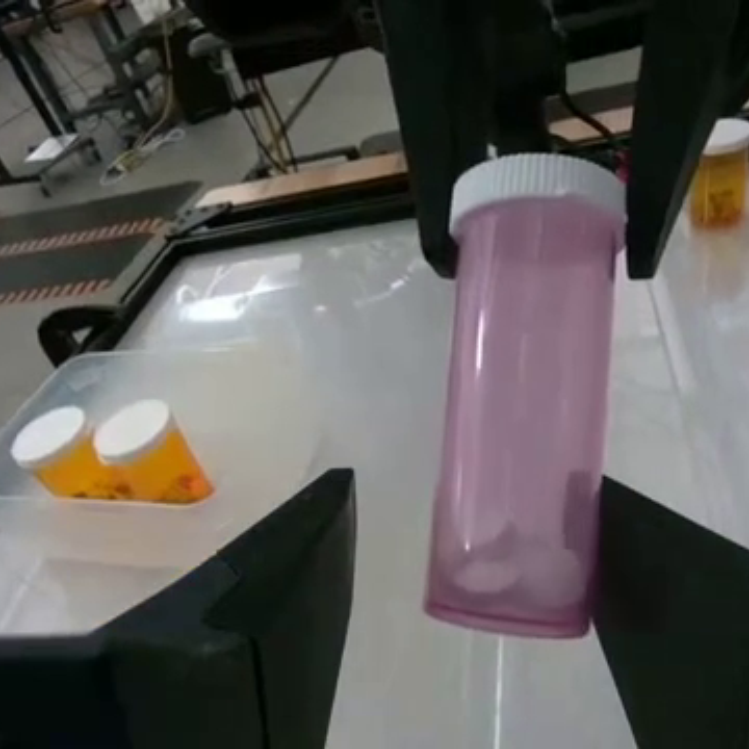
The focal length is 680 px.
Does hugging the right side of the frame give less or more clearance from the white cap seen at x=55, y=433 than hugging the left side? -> more
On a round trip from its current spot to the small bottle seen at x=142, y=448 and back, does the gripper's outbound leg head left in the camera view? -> yes
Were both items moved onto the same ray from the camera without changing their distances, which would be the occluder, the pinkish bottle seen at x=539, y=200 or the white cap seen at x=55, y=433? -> the pinkish bottle
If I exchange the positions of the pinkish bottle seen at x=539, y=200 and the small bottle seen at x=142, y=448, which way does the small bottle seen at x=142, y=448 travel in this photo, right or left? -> right
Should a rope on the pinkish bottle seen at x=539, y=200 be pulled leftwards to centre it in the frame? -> yes
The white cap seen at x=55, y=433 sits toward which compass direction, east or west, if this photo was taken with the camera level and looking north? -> west
